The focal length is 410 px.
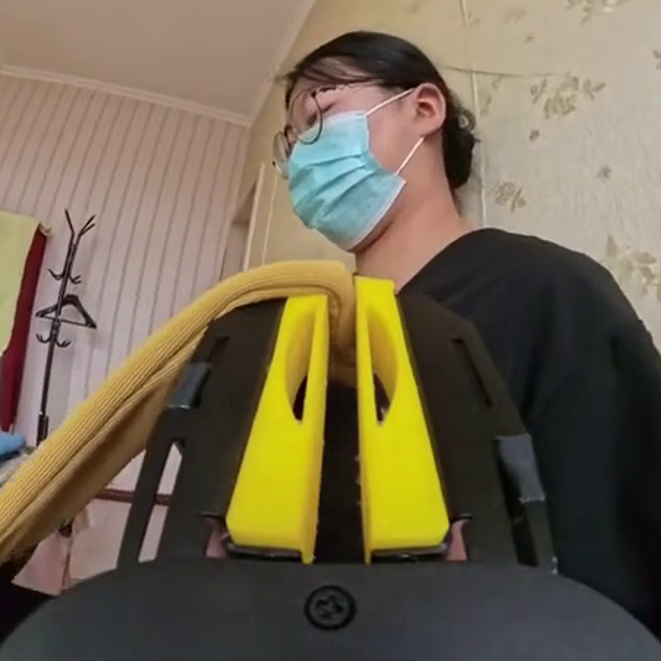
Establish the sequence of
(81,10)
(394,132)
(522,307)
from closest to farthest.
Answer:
(522,307), (394,132), (81,10)

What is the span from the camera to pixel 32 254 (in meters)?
2.77

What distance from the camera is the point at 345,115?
20.24 inches

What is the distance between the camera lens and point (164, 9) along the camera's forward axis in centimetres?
233.4

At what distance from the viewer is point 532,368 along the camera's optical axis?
336 millimetres

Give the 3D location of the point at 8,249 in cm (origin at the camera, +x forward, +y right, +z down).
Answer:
(259.0, -250.1, -55.1)

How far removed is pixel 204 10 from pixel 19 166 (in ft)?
6.96

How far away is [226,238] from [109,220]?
1089 mm

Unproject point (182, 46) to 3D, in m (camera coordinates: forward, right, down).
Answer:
(2.733, -1.244, -2.271)

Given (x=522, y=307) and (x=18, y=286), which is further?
(x=18, y=286)

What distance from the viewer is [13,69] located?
277.1cm

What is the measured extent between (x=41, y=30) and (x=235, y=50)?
5.821ft

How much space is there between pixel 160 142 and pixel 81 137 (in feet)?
2.50

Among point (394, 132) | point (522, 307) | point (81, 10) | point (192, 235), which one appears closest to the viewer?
point (522, 307)

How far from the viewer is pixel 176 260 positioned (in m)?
3.53

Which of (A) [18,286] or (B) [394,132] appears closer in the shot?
(B) [394,132]

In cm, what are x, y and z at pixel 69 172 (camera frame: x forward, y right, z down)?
(308.8, -235.2, -134.5)

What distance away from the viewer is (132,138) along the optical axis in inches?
131.04

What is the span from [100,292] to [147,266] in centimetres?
47.5

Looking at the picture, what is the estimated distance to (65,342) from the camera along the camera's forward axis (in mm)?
3074

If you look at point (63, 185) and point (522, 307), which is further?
point (63, 185)

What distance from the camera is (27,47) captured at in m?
2.56

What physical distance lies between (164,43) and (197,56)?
0.980 ft
